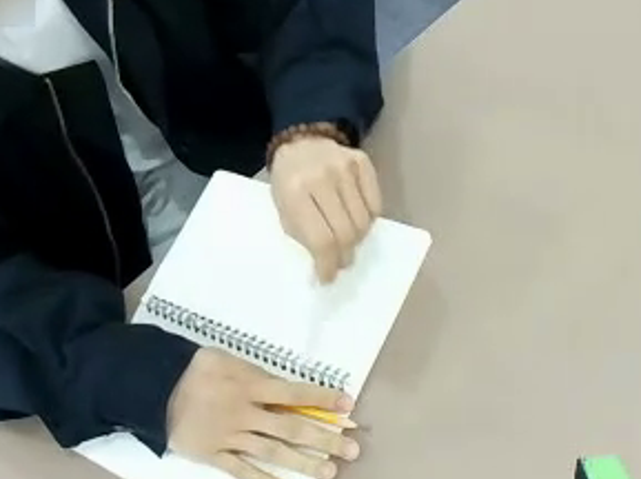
What is the depth value of point 273,462, in centimeters? Digits only. 57.3
Under 100 cm from the camera, point 242,185? Return a boolean. True
How far away does point 69,371 sit from the point where this was shot, in centimeters? Digits only. 58.8
Estimate how far from the lens point 302,56 is. (in centimeters) Digits only. 66.5
Quick one: depth of point 182,311, in centimeters? Digits only. 65.9
Camera distance of point 360,393, in centimeters? Digits only. 59.5
